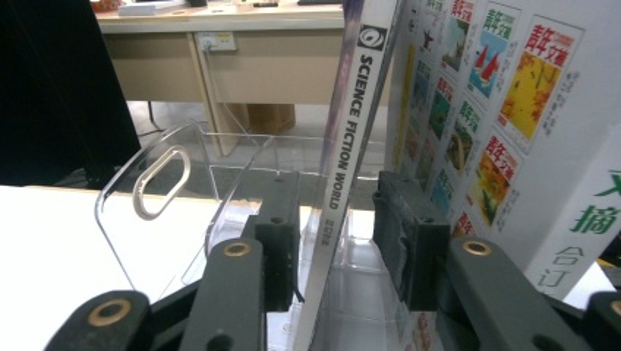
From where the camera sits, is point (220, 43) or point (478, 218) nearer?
point (478, 218)

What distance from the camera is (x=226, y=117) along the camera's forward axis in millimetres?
1736

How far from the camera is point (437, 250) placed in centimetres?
7.4

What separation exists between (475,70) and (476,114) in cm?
1.8

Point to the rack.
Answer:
(157, 190)

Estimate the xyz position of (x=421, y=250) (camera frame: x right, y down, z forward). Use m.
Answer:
(0.026, 0.018, 0.075)

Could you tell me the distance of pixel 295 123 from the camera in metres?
2.114

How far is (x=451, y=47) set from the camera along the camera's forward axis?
140 mm

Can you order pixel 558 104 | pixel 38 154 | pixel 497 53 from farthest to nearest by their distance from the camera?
1. pixel 38 154
2. pixel 497 53
3. pixel 558 104

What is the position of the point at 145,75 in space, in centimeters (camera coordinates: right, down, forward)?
(-82.6, -50.7, 158.7)

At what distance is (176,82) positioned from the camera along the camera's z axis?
158.7cm

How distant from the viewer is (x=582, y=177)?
0.074m

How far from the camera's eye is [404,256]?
0.079m

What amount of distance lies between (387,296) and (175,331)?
0.811ft

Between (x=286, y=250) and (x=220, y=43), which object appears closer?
(x=286, y=250)

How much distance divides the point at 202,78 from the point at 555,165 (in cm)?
163.8

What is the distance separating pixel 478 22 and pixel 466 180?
6.3 cm

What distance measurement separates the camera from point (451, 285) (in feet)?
0.226
